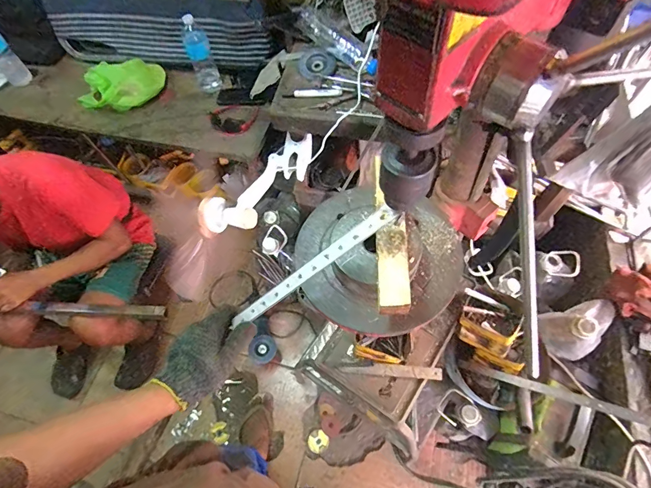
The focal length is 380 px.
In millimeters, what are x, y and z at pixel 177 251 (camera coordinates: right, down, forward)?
(-350, 17, 907)

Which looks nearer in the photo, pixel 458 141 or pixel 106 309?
pixel 458 141

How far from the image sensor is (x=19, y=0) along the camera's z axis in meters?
1.32

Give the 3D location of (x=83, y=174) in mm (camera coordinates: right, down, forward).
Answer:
(-658, -190, 1044)

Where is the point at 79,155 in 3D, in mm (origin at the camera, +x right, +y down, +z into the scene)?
(-897, -325, 1403)

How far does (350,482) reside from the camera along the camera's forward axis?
1.20m

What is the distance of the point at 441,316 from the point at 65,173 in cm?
103.2

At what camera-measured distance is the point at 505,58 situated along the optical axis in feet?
0.88

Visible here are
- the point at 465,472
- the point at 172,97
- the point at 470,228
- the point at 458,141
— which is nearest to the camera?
the point at 458,141

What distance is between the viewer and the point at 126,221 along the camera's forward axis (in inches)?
48.09

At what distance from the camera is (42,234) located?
3.480ft

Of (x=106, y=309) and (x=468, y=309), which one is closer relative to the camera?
(x=468, y=309)

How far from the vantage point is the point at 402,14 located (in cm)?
24.4

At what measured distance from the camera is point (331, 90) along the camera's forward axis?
0.90 metres

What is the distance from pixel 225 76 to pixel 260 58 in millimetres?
138

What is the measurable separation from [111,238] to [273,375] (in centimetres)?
68.3

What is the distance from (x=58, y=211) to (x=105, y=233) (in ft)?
0.42

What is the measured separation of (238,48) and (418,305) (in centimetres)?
116.6

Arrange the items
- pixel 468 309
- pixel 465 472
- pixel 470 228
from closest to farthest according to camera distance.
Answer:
pixel 470 228, pixel 468 309, pixel 465 472

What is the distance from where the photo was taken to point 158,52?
4.600 feet

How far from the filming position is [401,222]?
506 millimetres

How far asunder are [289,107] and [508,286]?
76.2cm

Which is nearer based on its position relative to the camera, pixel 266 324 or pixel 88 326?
pixel 88 326
